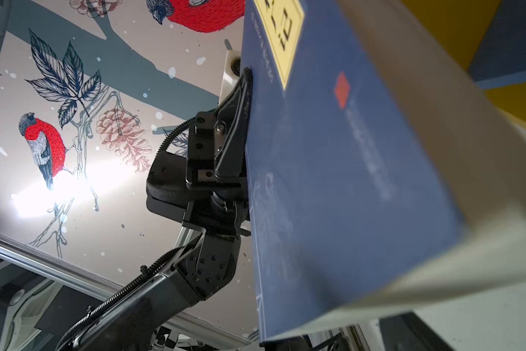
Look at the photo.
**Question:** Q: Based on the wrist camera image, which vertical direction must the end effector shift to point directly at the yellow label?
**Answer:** Up.

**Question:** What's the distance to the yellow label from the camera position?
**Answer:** 10.0cm.

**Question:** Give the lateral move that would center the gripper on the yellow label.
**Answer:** 0.7cm to the right.

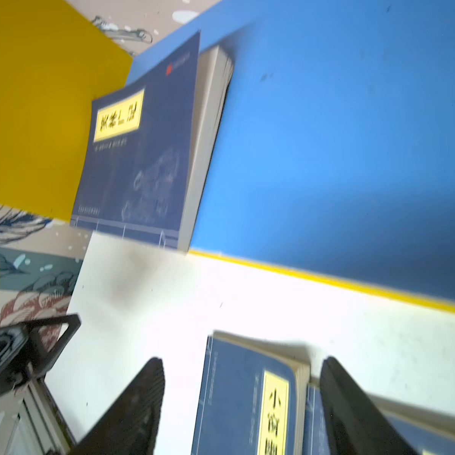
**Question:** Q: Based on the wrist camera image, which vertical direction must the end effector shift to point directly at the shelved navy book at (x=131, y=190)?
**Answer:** Up.

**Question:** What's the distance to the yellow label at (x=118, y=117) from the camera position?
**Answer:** 24.1cm.

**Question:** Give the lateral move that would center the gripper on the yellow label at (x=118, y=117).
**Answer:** 11.3cm to the left.

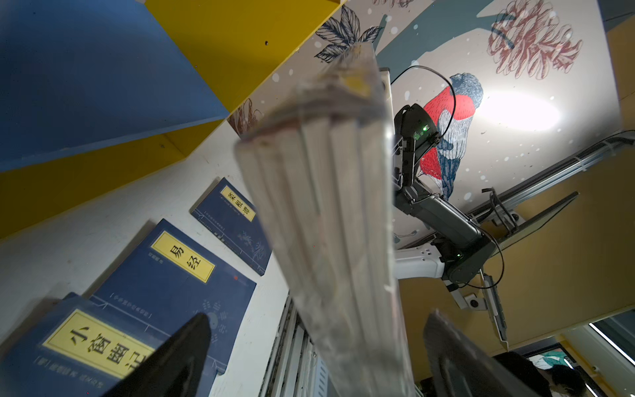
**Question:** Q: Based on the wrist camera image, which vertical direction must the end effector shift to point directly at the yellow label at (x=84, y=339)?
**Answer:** Down.

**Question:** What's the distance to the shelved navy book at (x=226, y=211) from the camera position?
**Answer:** 47.3cm.

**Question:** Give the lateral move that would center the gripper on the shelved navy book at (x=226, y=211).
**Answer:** 18.6cm to the left.

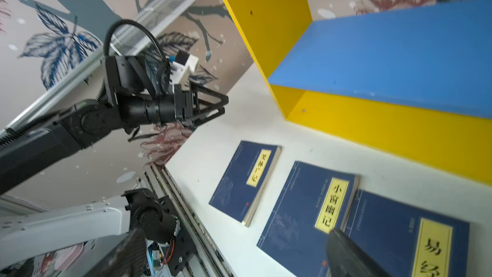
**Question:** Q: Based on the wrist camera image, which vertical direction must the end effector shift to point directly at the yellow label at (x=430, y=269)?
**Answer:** Down.

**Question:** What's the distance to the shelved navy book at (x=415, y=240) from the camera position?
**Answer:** 26.6cm.

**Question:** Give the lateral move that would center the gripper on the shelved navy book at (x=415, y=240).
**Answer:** 24.7cm to the right.

